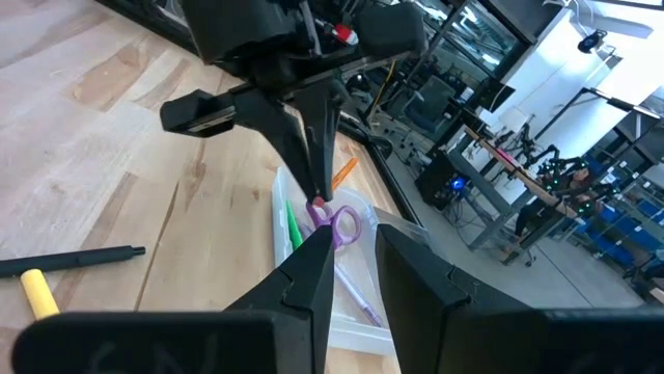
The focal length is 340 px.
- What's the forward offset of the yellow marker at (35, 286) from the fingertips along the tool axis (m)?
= 0.06
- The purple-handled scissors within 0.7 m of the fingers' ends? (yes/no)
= yes
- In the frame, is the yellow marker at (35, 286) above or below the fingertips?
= below
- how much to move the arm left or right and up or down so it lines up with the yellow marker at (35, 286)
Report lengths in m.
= 0.17 left, then 0.06 down
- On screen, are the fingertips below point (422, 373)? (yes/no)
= no
